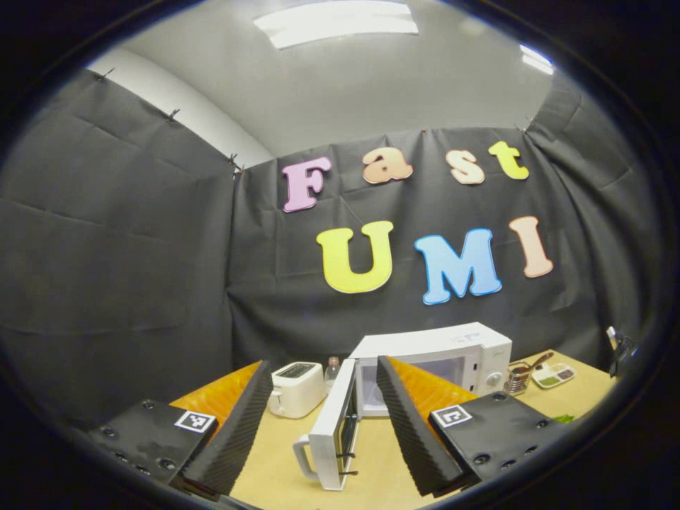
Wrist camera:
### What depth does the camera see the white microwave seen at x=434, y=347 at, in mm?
Approximately 504 mm.

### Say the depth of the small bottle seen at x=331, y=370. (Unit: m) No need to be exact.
Approximately 0.63 m.

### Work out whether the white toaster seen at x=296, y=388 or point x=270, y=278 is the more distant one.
Point x=270, y=278.

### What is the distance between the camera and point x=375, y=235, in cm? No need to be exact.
Approximately 98 cm.

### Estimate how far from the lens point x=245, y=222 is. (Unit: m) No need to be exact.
Approximately 1.14 m.

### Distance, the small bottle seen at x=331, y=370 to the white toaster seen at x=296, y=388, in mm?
Approximately 135 mm.

